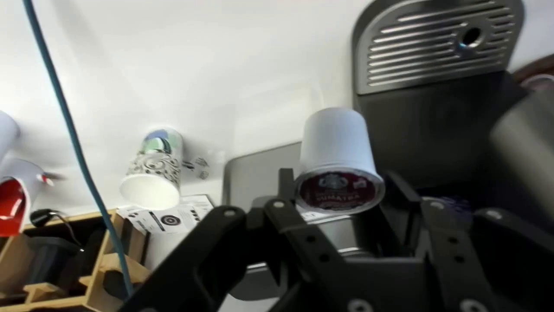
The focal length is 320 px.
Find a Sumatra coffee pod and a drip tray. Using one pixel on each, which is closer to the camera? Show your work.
Sumatra coffee pod: at (336, 141), depth ~ 16.7 cm
Drip tray: at (432, 47), depth ~ 39.4 cm
Comparison: 16.7 < 39.4
Closer to the camera: Sumatra coffee pod
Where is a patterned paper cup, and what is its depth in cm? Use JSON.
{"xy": [156, 164], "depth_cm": 46.9}
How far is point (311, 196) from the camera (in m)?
0.173
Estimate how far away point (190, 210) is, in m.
0.718
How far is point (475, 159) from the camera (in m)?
0.346
